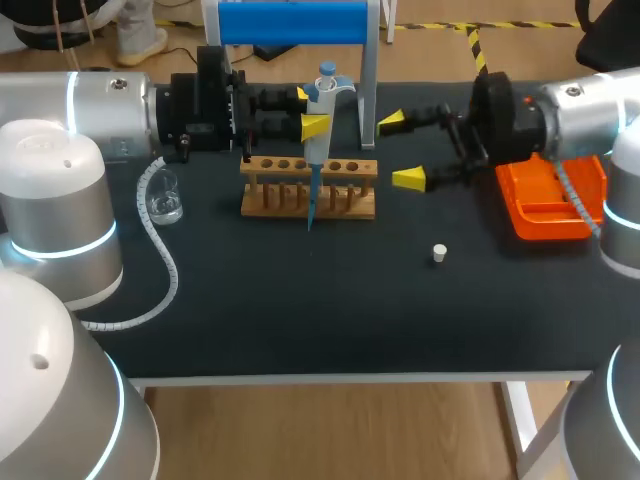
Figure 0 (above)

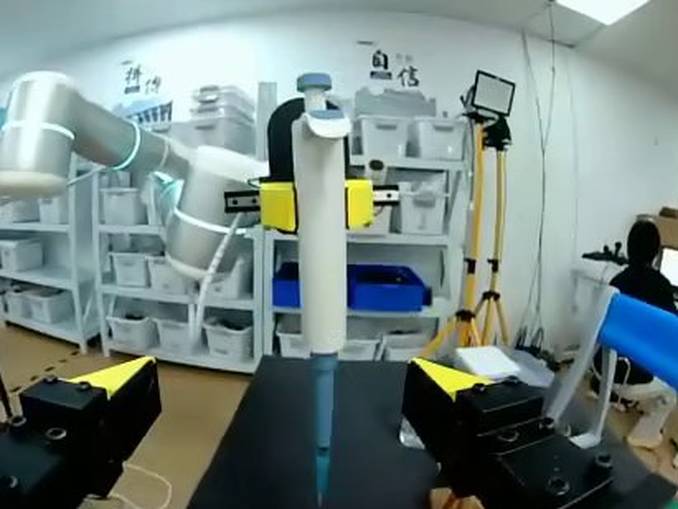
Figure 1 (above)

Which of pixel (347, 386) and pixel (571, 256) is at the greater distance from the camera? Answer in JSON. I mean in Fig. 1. {"estimate": "pixel (571, 256)"}
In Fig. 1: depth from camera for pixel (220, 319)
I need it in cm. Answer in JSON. {"estimate_cm": 222}
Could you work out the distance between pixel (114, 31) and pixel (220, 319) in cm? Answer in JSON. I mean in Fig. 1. {"estimate_cm": 261}
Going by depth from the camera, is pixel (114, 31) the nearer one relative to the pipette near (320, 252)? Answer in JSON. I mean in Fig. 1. {"estimate": false}
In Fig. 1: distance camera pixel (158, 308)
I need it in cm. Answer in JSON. {"estimate_cm": 229}
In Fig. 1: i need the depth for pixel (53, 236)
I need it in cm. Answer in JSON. {"estimate_cm": 238}
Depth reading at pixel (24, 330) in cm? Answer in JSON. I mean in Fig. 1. {"estimate_cm": 206}
